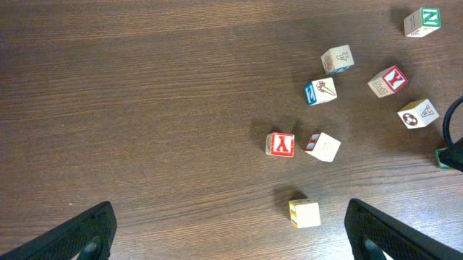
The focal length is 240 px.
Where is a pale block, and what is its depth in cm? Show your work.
Location: (304, 211)
Endpoints: (303, 199), (306, 226)
Size in pixels = √((306 - 303)² + (226 - 199)²) = 27 px
Actual size ≈ 3.4 cm
Distance = focal length · actual size / size in pixels = 240 · 3.4 / 27 = 30.2 cm
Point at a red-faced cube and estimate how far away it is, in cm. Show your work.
Location: (280, 141)
Endpoints: (266, 143), (294, 145)
Size in pixels = √((294 - 266)² + (145 - 143)²) = 28 px
Actual size ≈ 3.6 cm
Distance = focal length · actual size / size in pixels = 240 · 3.6 / 28 = 30.9 cm
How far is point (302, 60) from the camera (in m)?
0.358
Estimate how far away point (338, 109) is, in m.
0.354
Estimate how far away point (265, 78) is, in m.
0.351
